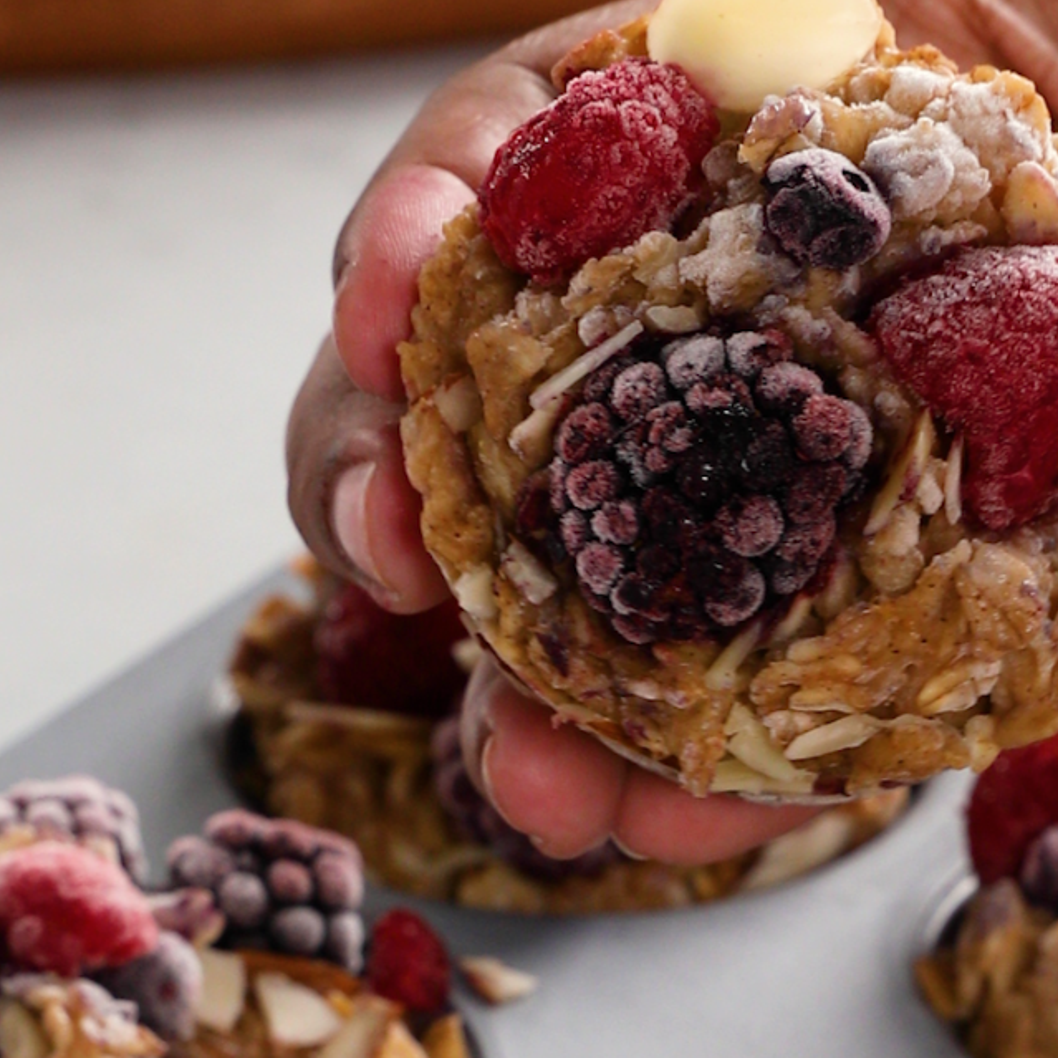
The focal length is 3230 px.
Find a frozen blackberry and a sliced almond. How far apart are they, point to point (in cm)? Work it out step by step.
Frozen blackberry: at (699, 484), depth ≈ 26.1 cm
Sliced almond: at (762, 30), depth ≈ 27.4 cm
Difference across the image ≈ 3.9 cm
Depth difference = 27.4 - 26.1 = 1.3 cm
Total distance = √(difference across the image² + depth difference²) = √(3.9² + 1.3²) = 4.1 cm
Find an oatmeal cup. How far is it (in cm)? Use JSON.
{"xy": [812, 401], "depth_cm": 26.1}
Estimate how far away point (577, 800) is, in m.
0.321
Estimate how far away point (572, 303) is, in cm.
27.0
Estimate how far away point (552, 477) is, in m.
0.270
